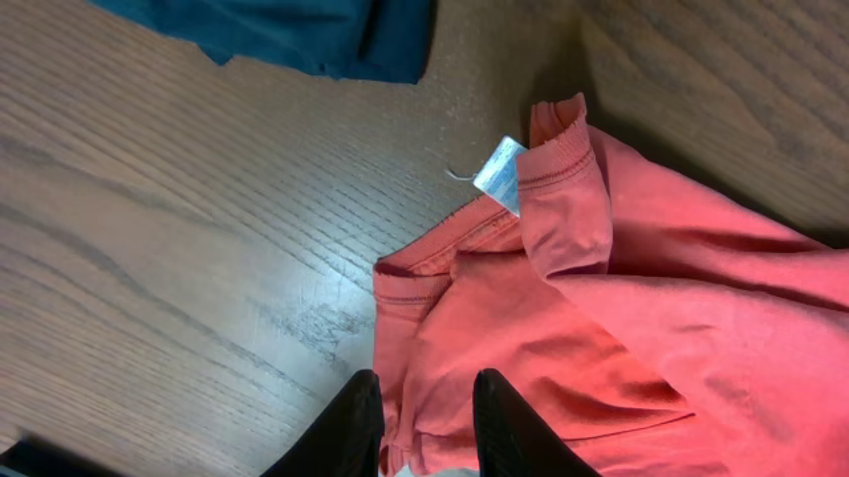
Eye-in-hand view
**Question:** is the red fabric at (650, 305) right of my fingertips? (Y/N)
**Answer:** Y

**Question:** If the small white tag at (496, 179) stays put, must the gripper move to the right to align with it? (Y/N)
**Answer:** Y

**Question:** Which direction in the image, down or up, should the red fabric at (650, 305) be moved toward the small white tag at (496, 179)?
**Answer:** up

